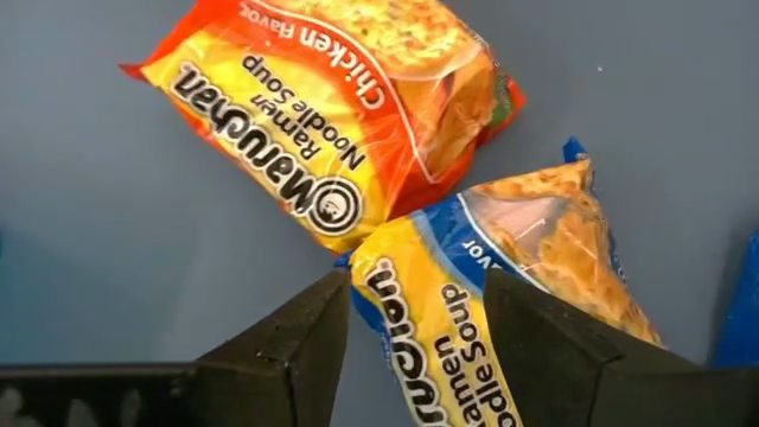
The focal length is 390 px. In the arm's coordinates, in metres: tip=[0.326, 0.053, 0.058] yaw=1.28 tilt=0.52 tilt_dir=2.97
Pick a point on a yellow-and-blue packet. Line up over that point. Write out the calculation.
Yellow-and-blue packet: pixel (445, 326)
Where the gripper would land: (416, 283)
Gap right in the picture ≈ 0.010 m
Gap up in the picture ≈ -0.015 m
Picture right, in the arm's axes = (cos(yaw), sin(yaw)) = (cos(1.28), sin(1.28)) = (0.287, 0.958)
Picture up, in the arm's axes = (-sin(yaw), cos(yaw)) = (-0.958, 0.287)
Move = gap right · picture right + gap up · picture up = 0.010 · (0.287, 0.958) + (-0.015) · (-0.958, 0.287) = (0.017, 0.005) m
New position = tip + move = (0.326, 0.053) + (0.017, 0.005) = (0.343, 0.058) m
Length of the move = √(0.017² + 0.005²) = 0.018 m
Lined up before the move (within 0.02 m)? 0.018 < 0.02, so yes
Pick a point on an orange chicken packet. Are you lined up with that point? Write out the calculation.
Orange chicken packet: pixel (344, 108)
Where the gripper would land: (416, 283)
Gap right in the picture ≈ -0.027 m
Gap up in the picture ≈ 0.066 m
Picture right, in the arm's axes = (cos(yaw), sin(yaw)) = (cos(1.28), sin(1.28)) = (0.287, 0.958)
Picture up, in the arm's axes = (-sin(yaw), cos(yaw)) = (-0.958, 0.287)
Move = gap right · picture right + gap up · picture up = -0.027 · (0.287, 0.958) + 0.066 · (-0.958, 0.287) = (-0.071, -0.007) m
New position = tip + move = (0.326, 0.053) + (-0.071, -0.007) = (0.255, 0.046) m
Length of the move = √((-0.071)² + (-0.007)²) = 0.071 m
Lined up (within 0.02 m)? 0.071 ≥ 0.02, so no
